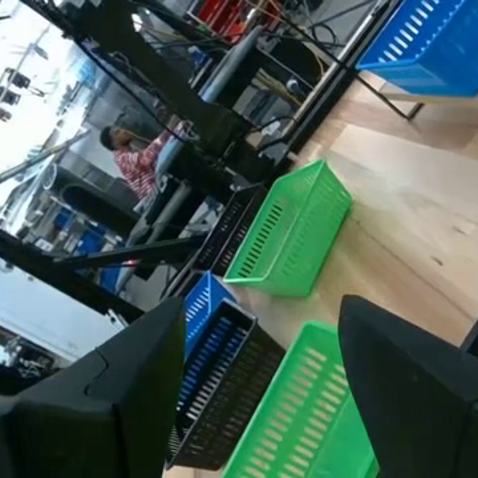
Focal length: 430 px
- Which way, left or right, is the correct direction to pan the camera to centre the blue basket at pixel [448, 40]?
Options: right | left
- right
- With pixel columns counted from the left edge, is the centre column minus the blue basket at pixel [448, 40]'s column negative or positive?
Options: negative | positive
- negative
